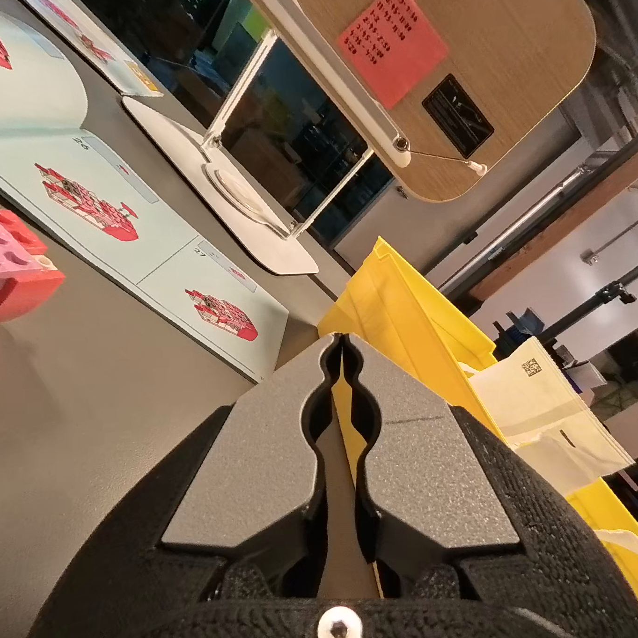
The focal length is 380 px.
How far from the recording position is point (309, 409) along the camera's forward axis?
95 mm

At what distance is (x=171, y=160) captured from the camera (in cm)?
39.4

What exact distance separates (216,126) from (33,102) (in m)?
0.25

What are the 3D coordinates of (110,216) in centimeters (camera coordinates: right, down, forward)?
(-12.3, -5.7, 24.6)

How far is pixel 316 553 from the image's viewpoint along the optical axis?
0.553 feet

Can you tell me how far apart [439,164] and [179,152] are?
0.26m

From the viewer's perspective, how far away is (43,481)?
11.8 cm

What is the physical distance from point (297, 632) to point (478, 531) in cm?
3.5

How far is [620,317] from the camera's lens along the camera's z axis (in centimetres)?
477.1

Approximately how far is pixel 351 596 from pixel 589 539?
0.492 feet

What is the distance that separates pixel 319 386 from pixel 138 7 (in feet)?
14.65

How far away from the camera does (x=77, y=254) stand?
0.671 ft

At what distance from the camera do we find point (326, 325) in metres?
0.36

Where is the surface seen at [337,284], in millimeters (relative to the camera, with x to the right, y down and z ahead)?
(30, -42, 544)

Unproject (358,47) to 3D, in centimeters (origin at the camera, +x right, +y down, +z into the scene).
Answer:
(4.1, -24.8, 39.3)

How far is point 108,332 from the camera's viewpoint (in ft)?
0.59

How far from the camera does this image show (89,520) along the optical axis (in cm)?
11.7
